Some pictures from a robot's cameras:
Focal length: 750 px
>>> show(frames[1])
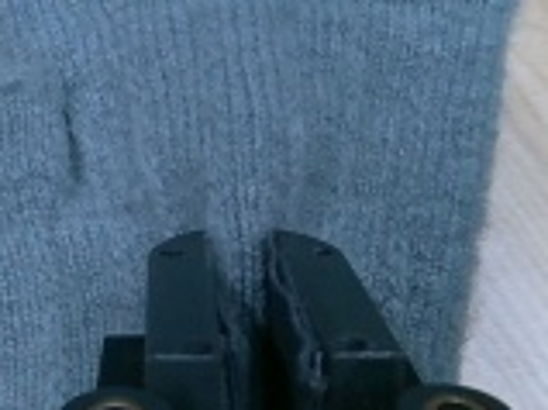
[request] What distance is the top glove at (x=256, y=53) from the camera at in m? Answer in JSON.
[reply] {"answer_m": 0.112}
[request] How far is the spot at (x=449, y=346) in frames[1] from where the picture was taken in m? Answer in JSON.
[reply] {"answer_m": 0.113}
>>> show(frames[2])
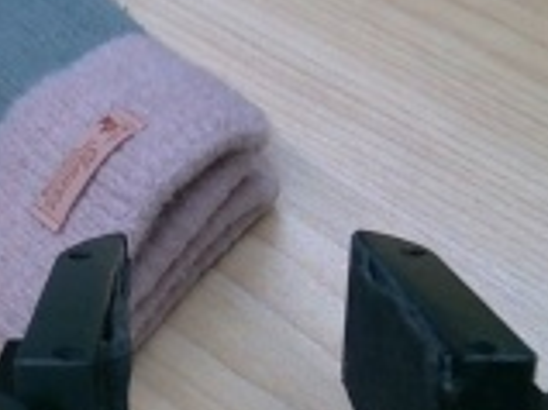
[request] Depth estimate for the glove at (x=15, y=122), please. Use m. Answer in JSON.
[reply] {"answer_m": 0.176}
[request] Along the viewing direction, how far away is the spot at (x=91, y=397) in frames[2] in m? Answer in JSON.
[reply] {"answer_m": 0.071}
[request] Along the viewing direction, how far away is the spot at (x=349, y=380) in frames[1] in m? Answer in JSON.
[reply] {"answer_m": 0.074}
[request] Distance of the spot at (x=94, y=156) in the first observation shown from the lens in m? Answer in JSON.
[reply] {"answer_m": 0.104}
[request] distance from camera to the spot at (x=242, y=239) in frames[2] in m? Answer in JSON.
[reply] {"answer_m": 0.199}
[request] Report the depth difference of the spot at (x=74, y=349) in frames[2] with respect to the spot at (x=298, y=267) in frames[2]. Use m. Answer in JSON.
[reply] {"answer_m": -0.123}
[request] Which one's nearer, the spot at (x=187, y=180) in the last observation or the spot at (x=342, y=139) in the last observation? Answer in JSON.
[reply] {"answer": "spot at (x=187, y=180) in the last observation"}
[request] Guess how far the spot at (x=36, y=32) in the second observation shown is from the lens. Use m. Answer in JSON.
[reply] {"answer_m": 0.219}
